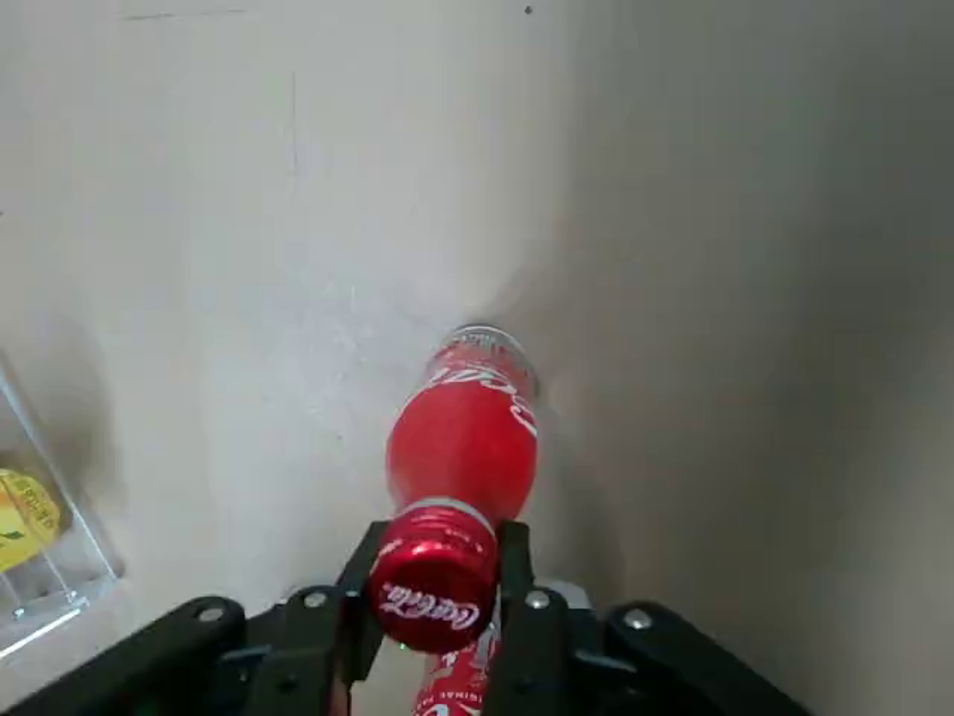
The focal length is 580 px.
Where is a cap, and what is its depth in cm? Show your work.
Position in the image: (433, 585)
Edges: (433, 498), (433, 652)
Size in the image = 652 - 498 = 154 px
Physical size ≈ 3.2 cm
Distance from the camera = focal length * physical size / size in the image = 580 * 3.2 / 154 = 12.1 cm
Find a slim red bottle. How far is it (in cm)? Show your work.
Position in the image: (462, 443)
Edges: (388, 468), (520, 508)
Size in the image = sqrt((520 - 388)^2 + (508 - 468)^2) = 138 px
Physical size ≈ 4.1 cm
Distance from the camera = focal length * physical size / size in the image = 580 * 4.1 / 138 = 17.2 cm
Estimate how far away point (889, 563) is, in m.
0.29
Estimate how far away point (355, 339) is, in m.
0.30
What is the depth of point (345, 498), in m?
0.33
